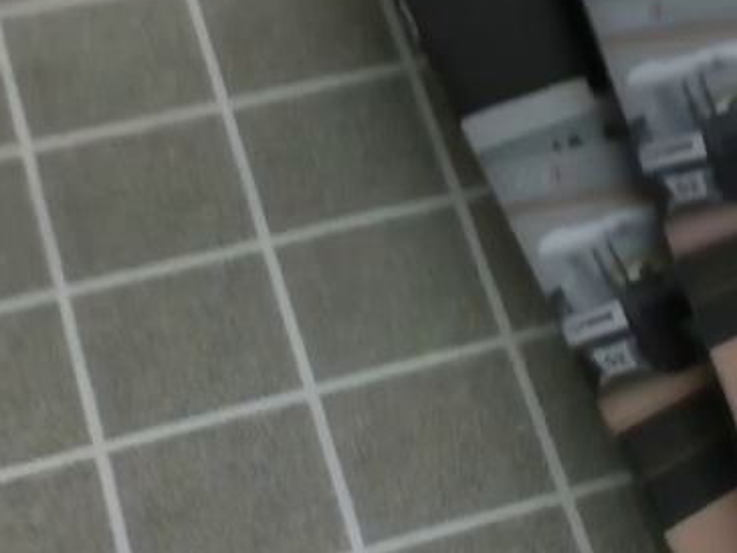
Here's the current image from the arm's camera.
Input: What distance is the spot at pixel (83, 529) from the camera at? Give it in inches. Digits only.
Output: 11.6
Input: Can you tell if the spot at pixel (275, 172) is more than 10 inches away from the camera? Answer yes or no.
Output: yes
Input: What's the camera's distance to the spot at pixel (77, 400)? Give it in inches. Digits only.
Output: 12.2
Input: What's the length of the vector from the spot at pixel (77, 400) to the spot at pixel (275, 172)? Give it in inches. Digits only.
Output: 3.3
